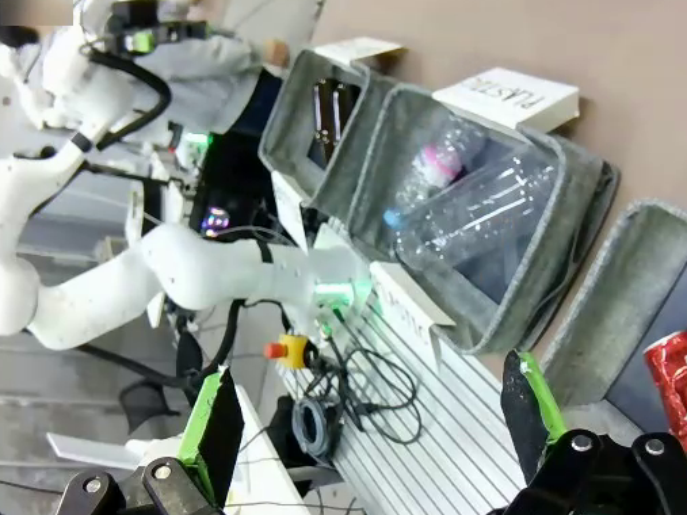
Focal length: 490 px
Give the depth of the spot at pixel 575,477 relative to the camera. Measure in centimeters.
8.1 cm.
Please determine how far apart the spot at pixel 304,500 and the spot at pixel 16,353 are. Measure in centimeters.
404.6 cm.
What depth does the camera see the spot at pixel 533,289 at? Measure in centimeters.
42.9 cm.
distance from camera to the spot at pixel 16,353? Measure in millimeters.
3645 mm.
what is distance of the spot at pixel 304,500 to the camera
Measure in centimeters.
78.5 cm.
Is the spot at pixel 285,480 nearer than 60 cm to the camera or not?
No.
